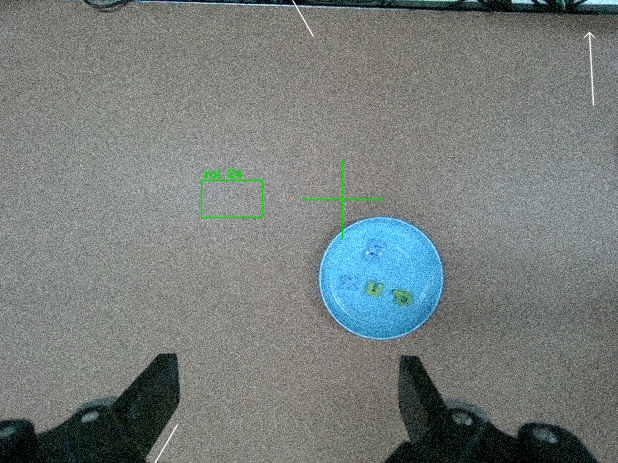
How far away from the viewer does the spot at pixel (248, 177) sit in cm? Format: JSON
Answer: {"result_cm": 63.4}
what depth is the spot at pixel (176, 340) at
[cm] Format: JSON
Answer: {"result_cm": 64.7}
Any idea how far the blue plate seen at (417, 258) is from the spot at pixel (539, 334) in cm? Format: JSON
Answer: {"result_cm": 24.6}
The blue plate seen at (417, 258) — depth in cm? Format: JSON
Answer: {"result_cm": 62.1}
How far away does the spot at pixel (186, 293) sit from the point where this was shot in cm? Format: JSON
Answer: {"result_cm": 64.3}
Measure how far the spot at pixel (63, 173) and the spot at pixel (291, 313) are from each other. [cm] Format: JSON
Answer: {"result_cm": 46.3}
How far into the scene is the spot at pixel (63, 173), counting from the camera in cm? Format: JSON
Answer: {"result_cm": 64.2}
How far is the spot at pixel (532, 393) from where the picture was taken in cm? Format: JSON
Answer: {"result_cm": 63.1}
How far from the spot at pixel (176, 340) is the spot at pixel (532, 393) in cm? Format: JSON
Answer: {"result_cm": 61.7}
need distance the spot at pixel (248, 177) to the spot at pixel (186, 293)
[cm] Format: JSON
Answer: {"result_cm": 22.7}
